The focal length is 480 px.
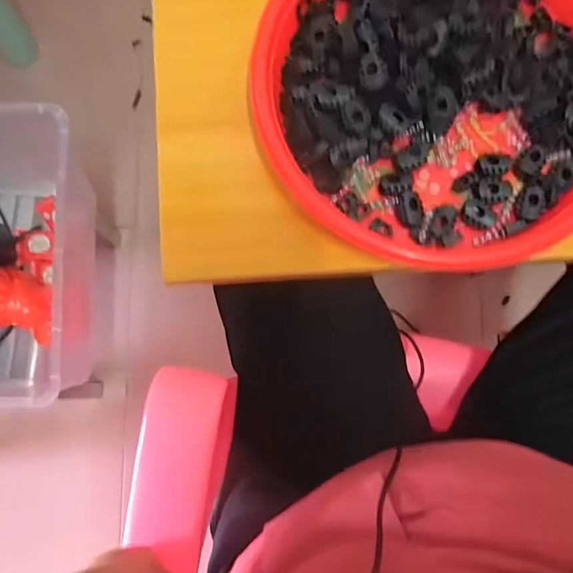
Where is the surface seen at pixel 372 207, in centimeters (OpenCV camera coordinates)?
(5.6, -5.0, 32.1)

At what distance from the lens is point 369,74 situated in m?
0.319

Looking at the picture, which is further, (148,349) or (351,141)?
(148,349)

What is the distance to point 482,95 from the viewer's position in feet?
1.109

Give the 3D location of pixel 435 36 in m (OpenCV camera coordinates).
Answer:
(0.094, -0.154, 0.325)

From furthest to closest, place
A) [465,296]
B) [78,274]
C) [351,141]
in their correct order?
[465,296] > [78,274] > [351,141]

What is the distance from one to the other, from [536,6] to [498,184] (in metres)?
0.136

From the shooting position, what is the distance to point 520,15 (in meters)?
0.356

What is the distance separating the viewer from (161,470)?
288mm

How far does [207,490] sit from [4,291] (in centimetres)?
39.0

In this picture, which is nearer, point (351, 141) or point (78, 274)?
point (351, 141)

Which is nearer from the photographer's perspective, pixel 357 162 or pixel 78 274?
pixel 357 162

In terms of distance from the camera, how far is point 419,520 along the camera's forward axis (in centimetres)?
28.3

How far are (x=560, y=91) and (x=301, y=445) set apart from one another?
1.259ft

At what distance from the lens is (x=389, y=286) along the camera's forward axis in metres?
0.816

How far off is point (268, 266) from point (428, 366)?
256 millimetres

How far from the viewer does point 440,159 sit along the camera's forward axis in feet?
1.083

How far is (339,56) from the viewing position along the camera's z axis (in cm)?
33.4

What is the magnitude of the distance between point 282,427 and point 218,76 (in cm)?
35.0

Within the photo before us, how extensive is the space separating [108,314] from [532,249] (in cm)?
67.8

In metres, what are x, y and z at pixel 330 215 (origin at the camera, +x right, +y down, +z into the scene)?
(0.028, -0.043, 0.313)

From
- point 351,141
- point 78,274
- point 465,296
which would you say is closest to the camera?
point 351,141

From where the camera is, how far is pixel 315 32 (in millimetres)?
333
